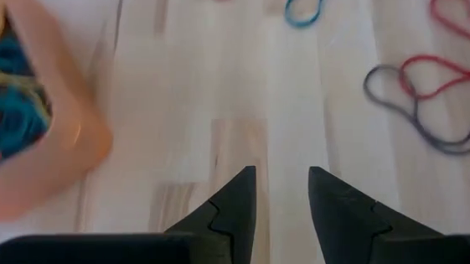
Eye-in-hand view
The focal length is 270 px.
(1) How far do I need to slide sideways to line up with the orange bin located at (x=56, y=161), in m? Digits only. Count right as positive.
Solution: -0.136
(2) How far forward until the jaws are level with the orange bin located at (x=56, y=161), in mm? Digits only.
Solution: 54
